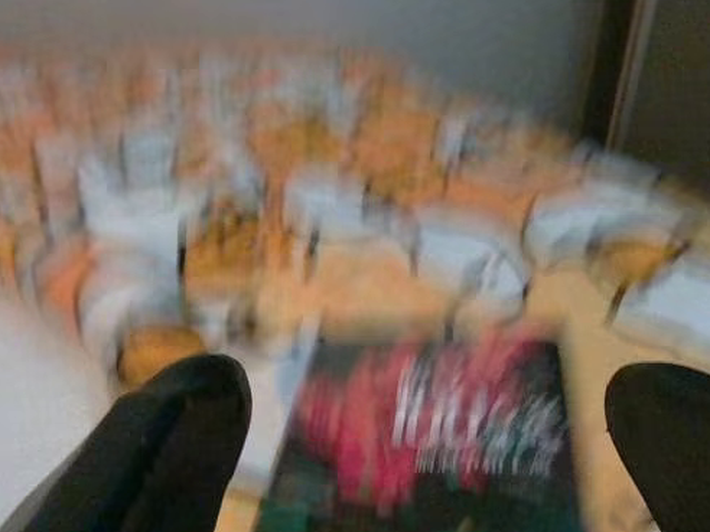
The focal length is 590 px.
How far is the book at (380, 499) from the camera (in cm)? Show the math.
True size ≈ 13.5 cm
Endpoints: (266, 499), (576, 499)
Apparent size = 576 − 266 = 310 px
Depth = focal length × true size ÷ apparent size = 590 × 13.5 ÷ 310 = 25.7 cm
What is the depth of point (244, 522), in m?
0.259
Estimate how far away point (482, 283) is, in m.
0.415
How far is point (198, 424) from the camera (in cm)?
8.0
